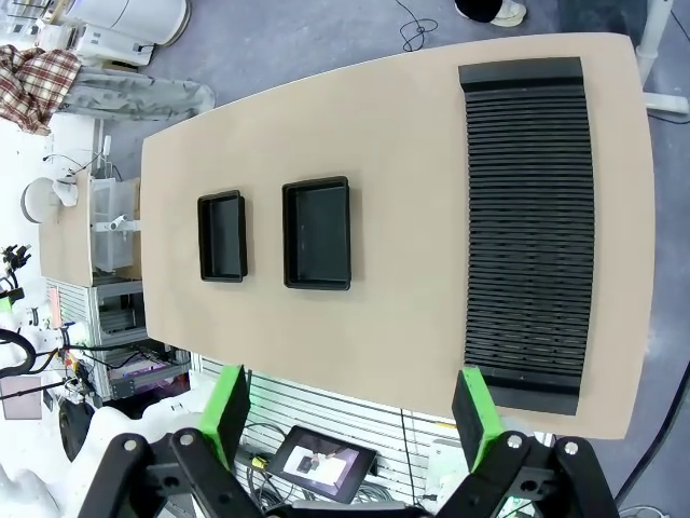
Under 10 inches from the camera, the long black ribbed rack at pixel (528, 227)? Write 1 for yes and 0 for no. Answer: 0
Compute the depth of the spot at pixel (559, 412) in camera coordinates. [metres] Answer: I'd say 0.444 metres.
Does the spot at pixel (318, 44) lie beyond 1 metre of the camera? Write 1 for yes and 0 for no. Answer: 1
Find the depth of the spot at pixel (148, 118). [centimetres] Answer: It's roughly 191.3 centimetres from the lens.
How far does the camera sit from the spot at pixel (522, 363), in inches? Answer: The camera is 19.5 inches from the spot at pixel (522, 363).
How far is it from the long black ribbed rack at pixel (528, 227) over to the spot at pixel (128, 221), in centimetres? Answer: Estimated: 186.3 centimetres.
